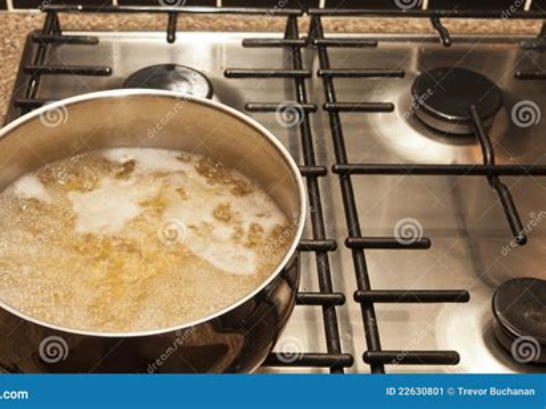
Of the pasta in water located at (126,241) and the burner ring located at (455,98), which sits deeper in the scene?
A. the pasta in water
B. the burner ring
B
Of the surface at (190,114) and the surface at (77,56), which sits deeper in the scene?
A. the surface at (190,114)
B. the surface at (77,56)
B
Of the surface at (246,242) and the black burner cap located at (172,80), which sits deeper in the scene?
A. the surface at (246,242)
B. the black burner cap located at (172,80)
B
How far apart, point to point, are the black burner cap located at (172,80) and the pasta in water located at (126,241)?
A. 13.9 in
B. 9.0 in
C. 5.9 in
B
